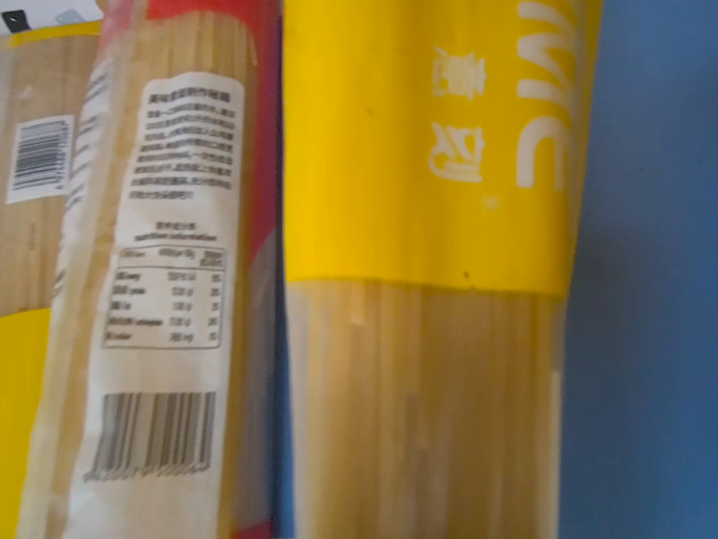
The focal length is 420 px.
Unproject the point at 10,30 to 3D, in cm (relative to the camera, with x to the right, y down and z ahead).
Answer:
(-26.9, -17.6, 39.7)

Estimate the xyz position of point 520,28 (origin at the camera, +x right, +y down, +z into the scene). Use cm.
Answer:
(2.4, -3.3, 5.9)

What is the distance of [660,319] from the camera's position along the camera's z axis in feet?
0.333

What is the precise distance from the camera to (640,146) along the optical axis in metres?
0.115

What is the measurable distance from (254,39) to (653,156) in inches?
5.96

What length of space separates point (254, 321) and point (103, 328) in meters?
0.039

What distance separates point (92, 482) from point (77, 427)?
0.015m

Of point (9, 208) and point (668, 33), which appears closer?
point (668, 33)

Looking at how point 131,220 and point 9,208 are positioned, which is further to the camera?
point 9,208

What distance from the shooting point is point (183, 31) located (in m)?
0.174

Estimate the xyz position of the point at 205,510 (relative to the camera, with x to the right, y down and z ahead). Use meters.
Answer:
(-0.040, 0.061, 0.119)

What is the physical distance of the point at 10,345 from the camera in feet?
0.593

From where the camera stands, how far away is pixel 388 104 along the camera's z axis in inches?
2.34

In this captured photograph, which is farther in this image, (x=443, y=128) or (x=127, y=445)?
(x=127, y=445)

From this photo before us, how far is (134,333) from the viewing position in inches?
5.21

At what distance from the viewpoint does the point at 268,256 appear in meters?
0.155

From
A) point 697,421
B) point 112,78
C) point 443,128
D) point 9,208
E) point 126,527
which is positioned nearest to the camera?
point 443,128

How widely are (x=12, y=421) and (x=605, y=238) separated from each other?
8.29 inches

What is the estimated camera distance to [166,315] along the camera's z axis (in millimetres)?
136

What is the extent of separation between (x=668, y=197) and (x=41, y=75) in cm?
26.8

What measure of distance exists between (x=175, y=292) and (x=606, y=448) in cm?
13.1

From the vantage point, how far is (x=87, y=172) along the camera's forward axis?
0.540 feet

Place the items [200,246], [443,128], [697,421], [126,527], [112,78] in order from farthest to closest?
1. [112,78]
2. [200,246]
3. [126,527]
4. [697,421]
5. [443,128]
